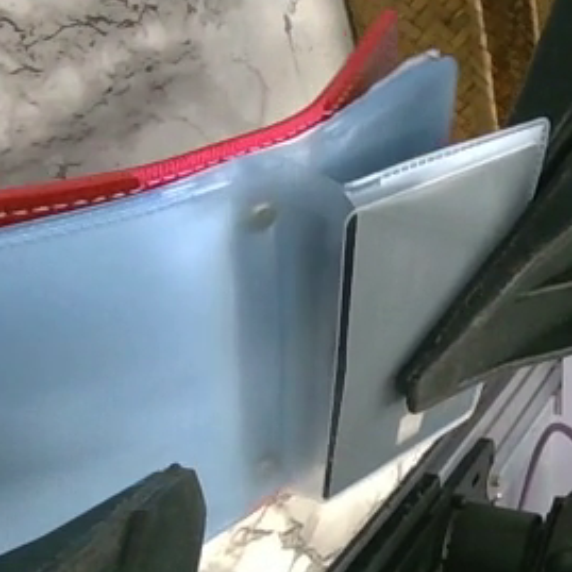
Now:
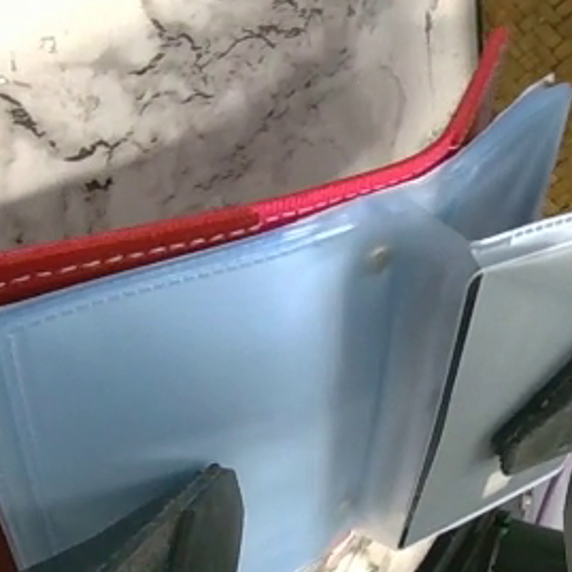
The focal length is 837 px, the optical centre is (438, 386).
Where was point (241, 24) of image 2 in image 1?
[66, 13]
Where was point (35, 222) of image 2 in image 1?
out of view
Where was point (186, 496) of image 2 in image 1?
on the gripper
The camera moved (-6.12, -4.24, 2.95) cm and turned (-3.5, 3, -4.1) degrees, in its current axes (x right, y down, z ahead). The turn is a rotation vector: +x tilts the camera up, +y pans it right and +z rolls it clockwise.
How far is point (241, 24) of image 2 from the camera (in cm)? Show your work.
In image 1: (66, 13)
Lens distortion: small
Corrected for the turn = (66, 13) rotated by (3.5, -3, 4.1) degrees = (31, -89)
Shift in x = 31 − 241 = -210 px
Pixels from centre = 31 − 438 = -407 px
Depth = (focal length × move right − pixels from centre × move ahead) ÷ shift = (837 × (-6.12) − (-407) × 2.95) ÷ (-210) = (-5122.44 − (-1200.65)) ÷ (-210) = -3921.79 ÷ (-210) = 18.7 cm
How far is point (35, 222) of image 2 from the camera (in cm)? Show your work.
In image 1: out of view, so can't triangulate
Depth ≈ 14.0 cm
